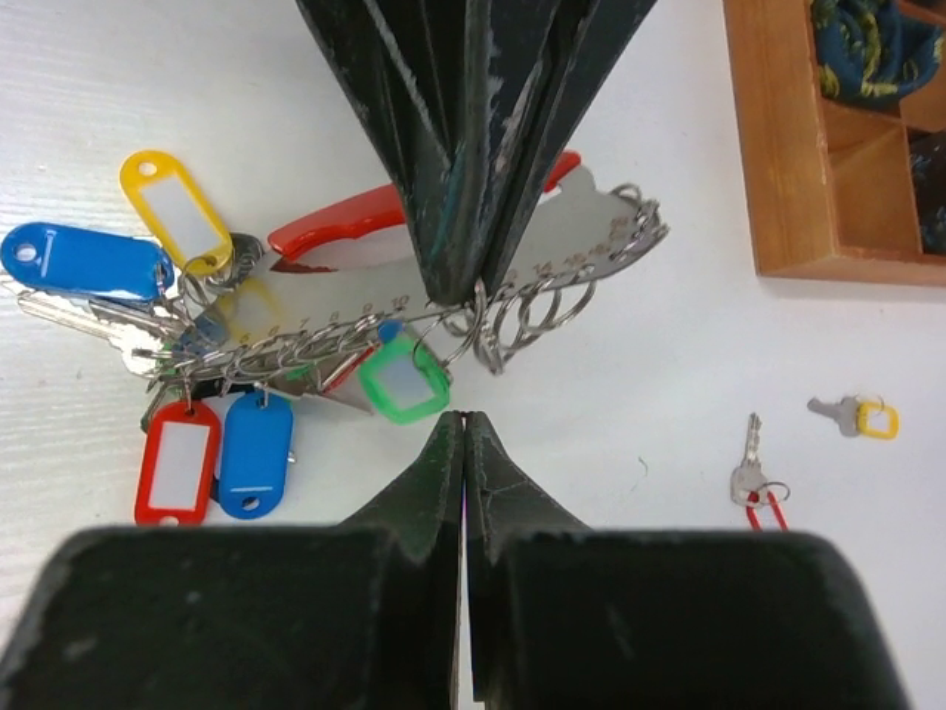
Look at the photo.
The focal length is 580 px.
If we cropped this photo down to only its right half, would the red tag at (182, 447) still be in it?
Answer:
no
Using top-left origin pixel coordinates, which of the yellow tag at (179, 215) or the red tag at (182, 447) has the maximum vertical coordinate?
Answer:
the red tag
If this picture were rotated 90 degrees clockwise, which of the red tag at (182, 447) or the yellow tag at (179, 215) would be further left?
Answer:
the red tag
With x increasing rightward, is the step dx from the yellow tag at (179, 215) to the image centre positive?
Answer:
yes
